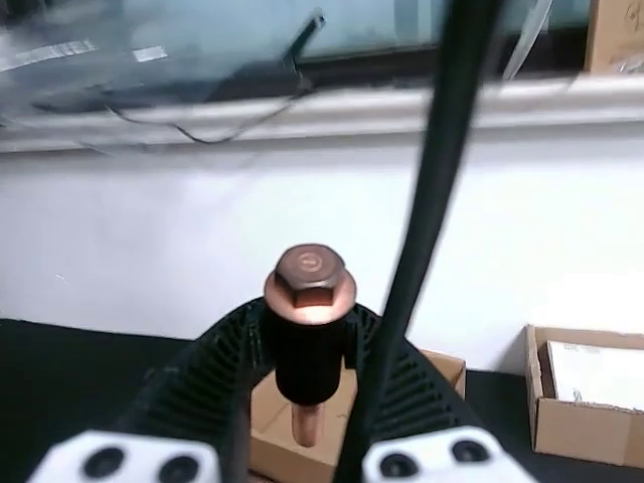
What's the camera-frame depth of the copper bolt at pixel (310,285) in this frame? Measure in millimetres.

around 110 mm

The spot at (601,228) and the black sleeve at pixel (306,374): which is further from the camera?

the spot at (601,228)

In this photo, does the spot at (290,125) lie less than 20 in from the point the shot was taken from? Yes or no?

yes

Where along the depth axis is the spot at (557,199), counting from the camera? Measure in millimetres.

around 406 mm

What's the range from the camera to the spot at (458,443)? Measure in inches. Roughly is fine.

around 3 in

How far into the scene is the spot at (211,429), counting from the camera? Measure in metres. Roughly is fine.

around 0.08 m

